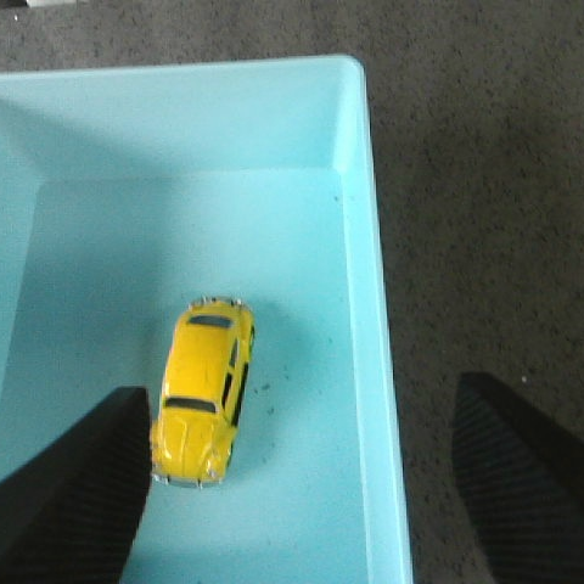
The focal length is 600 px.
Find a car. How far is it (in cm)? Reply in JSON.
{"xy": [208, 365], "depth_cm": 33.3}
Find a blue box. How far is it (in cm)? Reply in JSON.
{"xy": [100, 200], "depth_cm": 42.4}
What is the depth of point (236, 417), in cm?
34.8
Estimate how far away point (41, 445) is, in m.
0.355
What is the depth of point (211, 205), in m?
0.419
